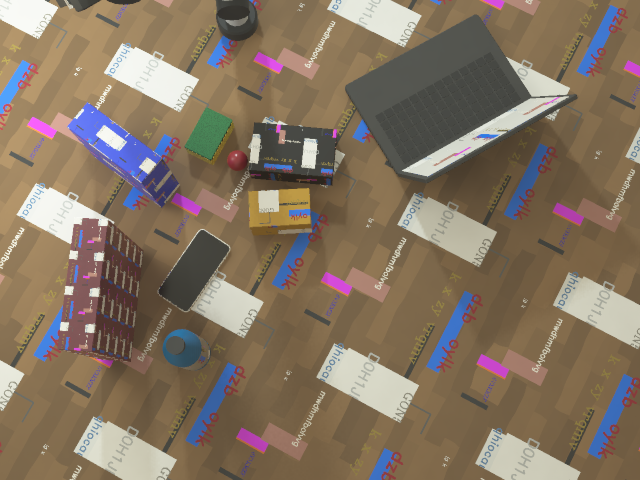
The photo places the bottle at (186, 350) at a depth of 5 feet.
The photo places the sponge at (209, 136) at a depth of 6 feet.
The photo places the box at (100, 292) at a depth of 5 feet.
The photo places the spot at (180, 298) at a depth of 5 feet.
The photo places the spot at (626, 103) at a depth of 6 feet.
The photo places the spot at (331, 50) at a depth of 6 feet.
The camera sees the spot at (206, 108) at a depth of 6 feet.
